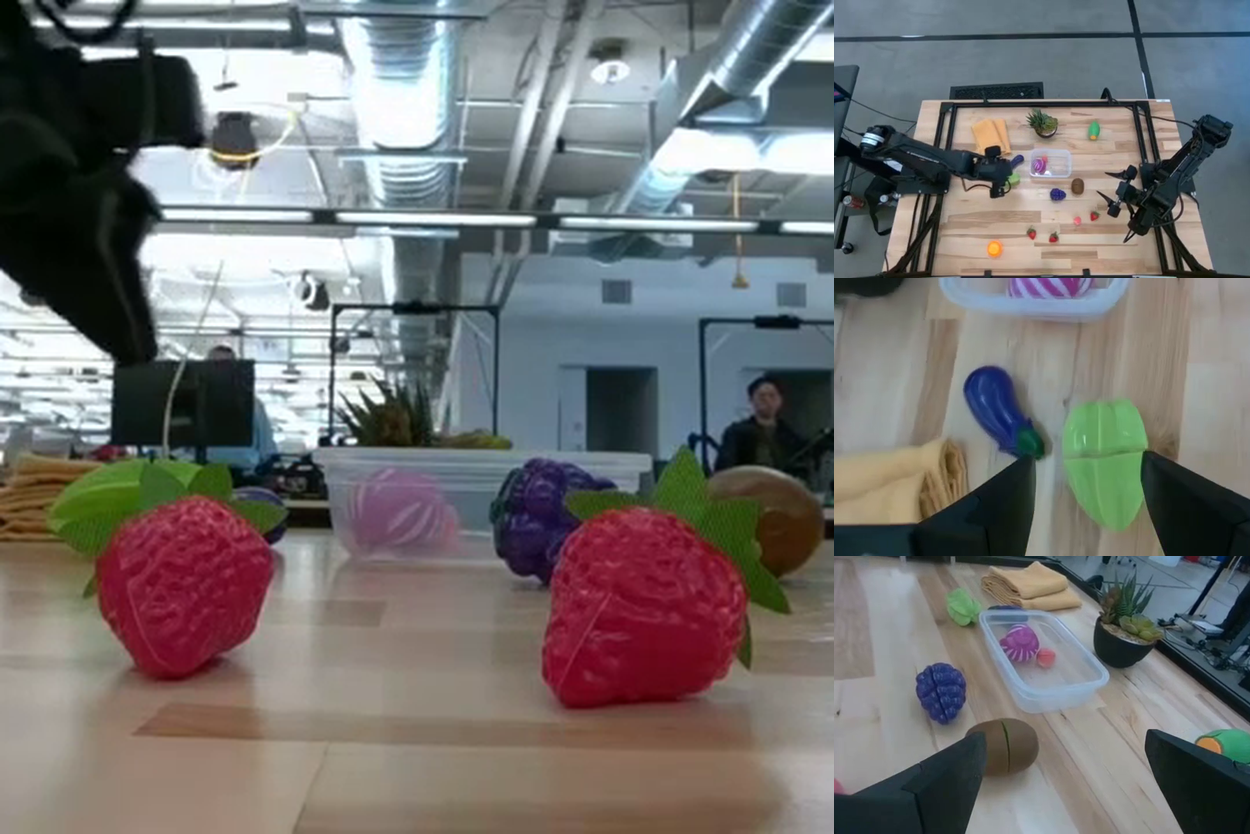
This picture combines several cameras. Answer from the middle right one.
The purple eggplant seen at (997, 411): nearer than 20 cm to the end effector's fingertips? Yes
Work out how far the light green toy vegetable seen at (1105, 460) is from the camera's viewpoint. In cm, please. Roughly 16 cm
